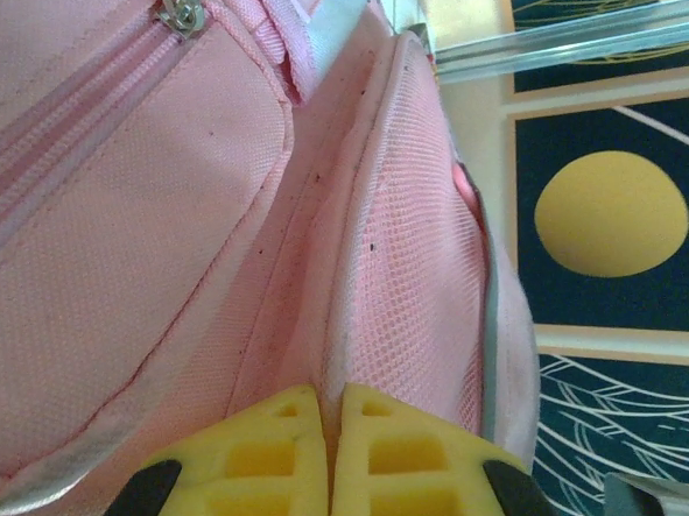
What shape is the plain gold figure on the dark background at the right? Round, roughly a circle
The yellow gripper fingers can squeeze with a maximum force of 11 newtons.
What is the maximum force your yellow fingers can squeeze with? 11 newtons
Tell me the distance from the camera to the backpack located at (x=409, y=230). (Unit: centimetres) Measured from the camera, the backpack located at (x=409, y=230) is 13.0 centimeters away.
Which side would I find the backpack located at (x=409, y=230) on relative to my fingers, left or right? To reach the backpack located at (x=409, y=230), the hand has to go right.
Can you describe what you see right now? My yellow gripper fingers are in front of a pink fabric bag with a zipper and a mesh pocket, with dark decorative pictures to the right.
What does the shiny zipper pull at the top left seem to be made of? Metal
